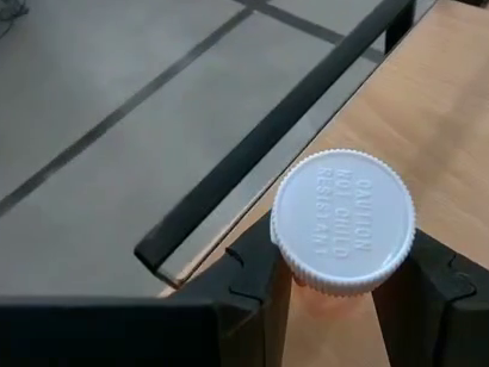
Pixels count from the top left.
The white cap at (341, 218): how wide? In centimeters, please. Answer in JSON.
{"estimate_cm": 2.8}
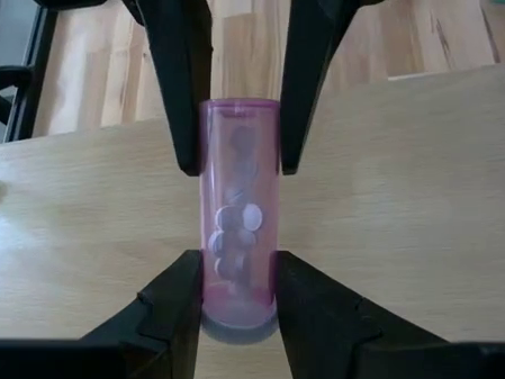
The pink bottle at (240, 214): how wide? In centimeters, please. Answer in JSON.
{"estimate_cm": 2.1}
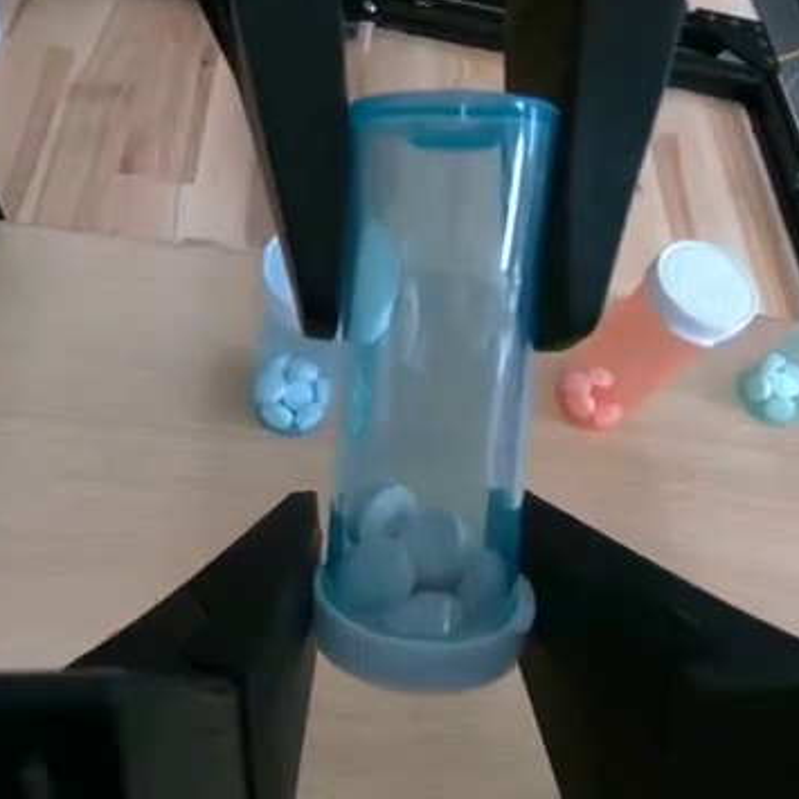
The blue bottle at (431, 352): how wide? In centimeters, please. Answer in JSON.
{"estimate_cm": 2.2}
